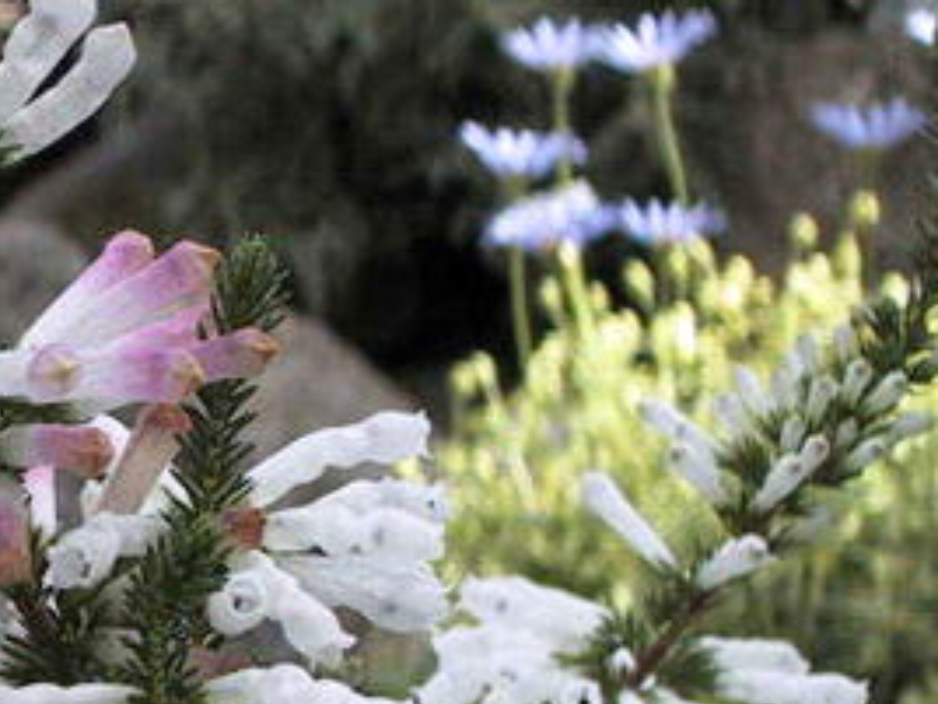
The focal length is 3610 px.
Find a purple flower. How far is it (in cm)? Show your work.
Location: (551, 222)
Opposite edges: (484, 232), (610, 211)
Apparent span = √((610 − 484)² + (232 − 211)²) = 128 px
Real span ≈ 3.7 cm
Distance from the camera = focal length × real span / apparent span = 3610 × 3.7 / 128 = 104.4 cm
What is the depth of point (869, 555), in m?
0.98
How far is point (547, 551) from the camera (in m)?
1.00
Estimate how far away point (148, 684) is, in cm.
37.5
